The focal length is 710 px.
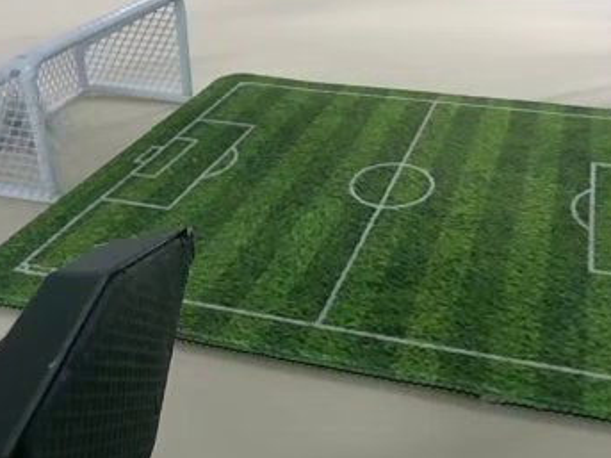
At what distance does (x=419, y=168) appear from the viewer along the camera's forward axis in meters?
0.281

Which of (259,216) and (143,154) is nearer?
(259,216)

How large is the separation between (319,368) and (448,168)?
0.120 meters

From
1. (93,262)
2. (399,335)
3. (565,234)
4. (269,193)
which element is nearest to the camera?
(93,262)

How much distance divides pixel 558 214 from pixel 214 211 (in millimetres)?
125

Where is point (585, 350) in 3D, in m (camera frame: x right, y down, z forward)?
(0.075, 0.033, 0.184)

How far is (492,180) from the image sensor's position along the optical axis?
0.878 ft

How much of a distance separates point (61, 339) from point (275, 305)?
0.479 feet

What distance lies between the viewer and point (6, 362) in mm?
67

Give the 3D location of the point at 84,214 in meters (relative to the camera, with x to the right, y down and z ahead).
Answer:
(-0.081, -0.005, 0.268)

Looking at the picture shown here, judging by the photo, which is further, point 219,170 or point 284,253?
point 219,170

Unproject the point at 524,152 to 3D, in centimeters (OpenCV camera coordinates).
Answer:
(9.2, -3.2, 28.6)

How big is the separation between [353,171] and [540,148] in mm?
81

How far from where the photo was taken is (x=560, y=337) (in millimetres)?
189

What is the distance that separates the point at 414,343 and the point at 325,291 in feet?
0.119

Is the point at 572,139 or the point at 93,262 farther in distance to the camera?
the point at 572,139

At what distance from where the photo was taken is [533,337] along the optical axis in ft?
0.624

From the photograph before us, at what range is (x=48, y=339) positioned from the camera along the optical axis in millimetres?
69

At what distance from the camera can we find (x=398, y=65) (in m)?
0.386

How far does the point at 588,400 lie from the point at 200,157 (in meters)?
0.191

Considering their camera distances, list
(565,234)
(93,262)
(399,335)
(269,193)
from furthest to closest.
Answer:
(269,193), (565,234), (399,335), (93,262)

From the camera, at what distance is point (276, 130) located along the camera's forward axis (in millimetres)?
322

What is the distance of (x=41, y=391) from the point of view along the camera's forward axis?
64 millimetres
